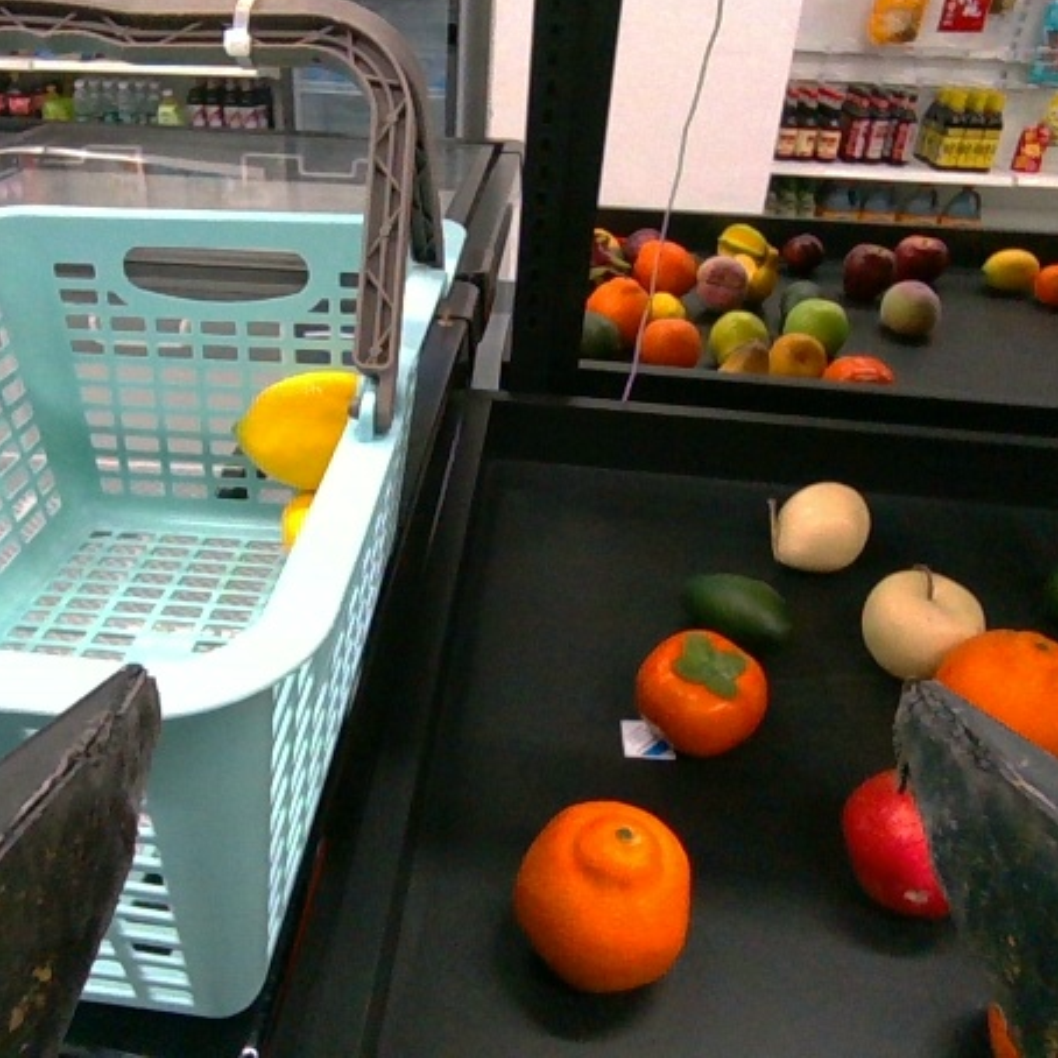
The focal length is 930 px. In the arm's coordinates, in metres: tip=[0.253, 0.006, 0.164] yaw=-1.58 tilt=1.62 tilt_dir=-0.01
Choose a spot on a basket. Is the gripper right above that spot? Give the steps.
Basket: pixel (52, 669)
Where the gripper would land: below the picture
Gap right in the picture ≈ -0.085 m
Gap up in the picture ≈ 0.068 m
Picture right, in the arm's axes = (cos(yaw), sin(yaw)) = (cos(-1.58), sin(-1.58)) = (-0.009, -1.000)
Picture up, in the arm's axes = (-sin(yaw), cos(yaw)) = (1.000, -0.009)
Move = gap right × picture right + gap up × picture up = -0.085 × (-0.009, -1.000) + 0.068 × (1.000, -0.009) = (0.069, 0.084) m
Target = tip + move = (0.253, 0.006) + (0.069, 0.084) = (0.322, 0.090) m
Distance to move = √(0.069² + 0.084²) = 0.109 m
Lined up (within 0.02 m)? 0.109 ≥ 0.02, so no
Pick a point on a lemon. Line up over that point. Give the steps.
Lemon: pixel (301, 427)
Where the gripper would land: below the picture
Gap right in the picture ≈ -0.077 m
Gap up in the picture ≈ 0.364 m
Picture right, in the arm's axes = (cos(yaw), sin(yaw)) = (cos(-1.58), sin(-1.58)) = (-0.009, -1.000)
Picture up, in the arm's axes = (-sin(yaw), cos(yaw)) = (1.000, -0.009)
Move = gap right × picture right + gap up × picture up = -0.077 × (-0.009, -1.000) + 0.364 × (1.000, -0.009) = (0.365, 0.074) m
Target = tip + move = (0.253, 0.006) + (0.365, 0.074) = (0.618, 0.080) m
Distance to move = √(0.365² + 0.074²) = 0.372 m
Lined up before the move (within 0.02 m)? 0.372 ≥ 0.02, so no
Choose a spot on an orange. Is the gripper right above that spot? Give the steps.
Orange: pixel (602, 891)
Where the gripper would land: below the picture
Gap right in the picture ≈ 0.077 m
Gap up in the picture ≈ 0.231 m
Picture right, in the arm's axes = (cos(yaw), sin(yaw)) = (cos(-1.58), sin(-1.58)) = (-0.009, -1.000)
Picture up, in the arm's axes = (-sin(yaw), cos(yaw)) = (1.000, -0.009)
Move = gap right × picture right + gap up × picture up = 0.077 × (-0.009, -1.000) + 0.231 × (1.000, -0.009) = (0.230, -0.079) m
Target = tip + move = (0.253, 0.006) + (0.230, -0.079) = (0.483, -0.073) m
Distance to move = √(0.230² + (-0.079)²) = 0.243 m
Lined up (within 0.02 m)? 0.243 ≥ 0.02, so no
